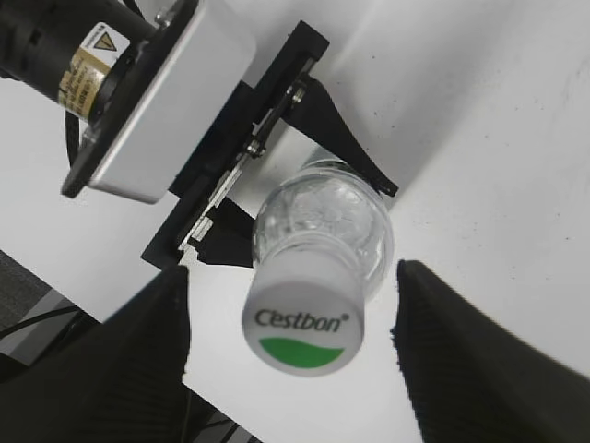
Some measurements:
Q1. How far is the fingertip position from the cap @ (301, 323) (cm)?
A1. 1.0 centimetres

